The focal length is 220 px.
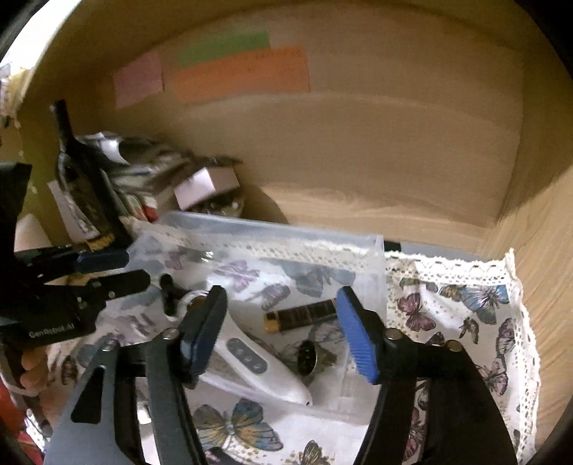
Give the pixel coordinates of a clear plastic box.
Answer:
(376, 250)

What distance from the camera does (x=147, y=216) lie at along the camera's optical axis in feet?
0.967

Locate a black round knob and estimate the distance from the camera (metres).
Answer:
(309, 361), 0.171 metres

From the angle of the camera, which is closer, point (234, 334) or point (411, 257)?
point (234, 334)

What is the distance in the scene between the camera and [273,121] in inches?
10.56

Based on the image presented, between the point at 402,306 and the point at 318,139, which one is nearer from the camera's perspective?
the point at 402,306

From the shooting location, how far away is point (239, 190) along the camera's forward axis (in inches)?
13.41

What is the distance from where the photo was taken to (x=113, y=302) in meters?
0.231

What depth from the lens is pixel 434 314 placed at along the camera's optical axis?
0.630 feet

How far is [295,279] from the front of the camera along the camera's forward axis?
25.7 centimetres

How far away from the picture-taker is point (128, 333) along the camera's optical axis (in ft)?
0.641

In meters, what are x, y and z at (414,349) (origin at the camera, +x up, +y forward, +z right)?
(-0.042, 0.064, 0.050)

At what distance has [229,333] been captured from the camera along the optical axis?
178mm

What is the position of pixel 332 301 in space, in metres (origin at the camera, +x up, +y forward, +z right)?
(-0.066, 0.215, 0.052)

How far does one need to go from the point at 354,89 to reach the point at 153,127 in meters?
0.337

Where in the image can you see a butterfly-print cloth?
[466,308]

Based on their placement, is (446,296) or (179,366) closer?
(179,366)

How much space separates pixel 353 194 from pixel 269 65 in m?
0.212

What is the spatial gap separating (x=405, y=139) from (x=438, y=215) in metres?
0.127

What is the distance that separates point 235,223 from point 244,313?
0.321ft
